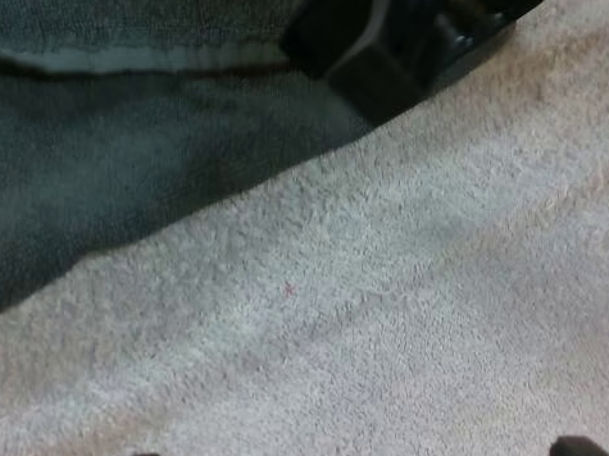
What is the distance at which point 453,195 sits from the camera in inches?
13.72

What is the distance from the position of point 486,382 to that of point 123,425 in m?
0.15

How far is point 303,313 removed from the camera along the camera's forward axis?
0.31 m

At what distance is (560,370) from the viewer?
347 millimetres

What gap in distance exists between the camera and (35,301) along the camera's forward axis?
28.5 centimetres

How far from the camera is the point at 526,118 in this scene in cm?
37.4

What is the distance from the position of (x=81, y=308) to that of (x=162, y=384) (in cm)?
4.1

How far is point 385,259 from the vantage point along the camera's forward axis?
1.076ft

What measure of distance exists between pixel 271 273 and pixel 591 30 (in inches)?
8.65

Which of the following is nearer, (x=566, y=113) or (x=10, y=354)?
(x=10, y=354)

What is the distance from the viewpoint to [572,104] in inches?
15.23

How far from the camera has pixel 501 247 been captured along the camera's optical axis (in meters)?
0.35

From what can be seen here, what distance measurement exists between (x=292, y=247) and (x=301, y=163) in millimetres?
38

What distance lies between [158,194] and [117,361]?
66mm

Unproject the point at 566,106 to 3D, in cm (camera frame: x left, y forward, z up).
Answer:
(-12.9, 38.5, 6.0)

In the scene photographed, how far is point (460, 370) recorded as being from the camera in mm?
329

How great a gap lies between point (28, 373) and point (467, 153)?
8.14 inches

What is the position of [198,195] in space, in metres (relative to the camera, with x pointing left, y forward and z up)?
(0.043, 0.314, 0.013)

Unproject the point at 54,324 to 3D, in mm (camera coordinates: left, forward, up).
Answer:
(90, 285, -35)
